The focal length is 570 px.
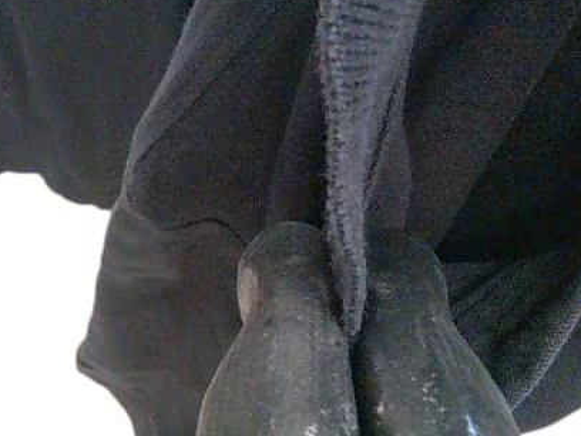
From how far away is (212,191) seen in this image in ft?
0.426

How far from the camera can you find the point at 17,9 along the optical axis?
519mm

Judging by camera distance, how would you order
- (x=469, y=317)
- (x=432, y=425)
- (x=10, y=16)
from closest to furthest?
(x=432, y=425) → (x=469, y=317) → (x=10, y=16)

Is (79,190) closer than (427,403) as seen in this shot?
No

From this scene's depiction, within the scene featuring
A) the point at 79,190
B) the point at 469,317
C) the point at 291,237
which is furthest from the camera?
the point at 79,190

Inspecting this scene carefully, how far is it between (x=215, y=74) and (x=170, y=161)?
2.5cm

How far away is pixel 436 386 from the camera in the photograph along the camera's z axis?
0.191 ft

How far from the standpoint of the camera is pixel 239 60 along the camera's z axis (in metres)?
0.107

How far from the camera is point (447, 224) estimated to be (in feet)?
0.387

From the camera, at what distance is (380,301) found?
0.229 feet

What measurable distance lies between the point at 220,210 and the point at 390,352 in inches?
3.08

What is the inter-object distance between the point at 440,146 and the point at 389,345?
0.064 meters

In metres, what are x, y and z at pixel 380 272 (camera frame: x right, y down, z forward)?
(0.012, 0.007, 0.075)

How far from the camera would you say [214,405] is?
60 millimetres

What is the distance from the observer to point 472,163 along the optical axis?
11.7cm

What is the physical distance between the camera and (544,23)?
0.106 m

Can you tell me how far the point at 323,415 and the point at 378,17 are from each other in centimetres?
4.3

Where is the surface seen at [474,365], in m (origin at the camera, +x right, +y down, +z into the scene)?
(0.021, 0.017, 0.063)

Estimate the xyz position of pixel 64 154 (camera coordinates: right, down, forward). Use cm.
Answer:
(-26.2, -7.3, 65.9)

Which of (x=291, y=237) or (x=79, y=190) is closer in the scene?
(x=291, y=237)

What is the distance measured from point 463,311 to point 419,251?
54 mm
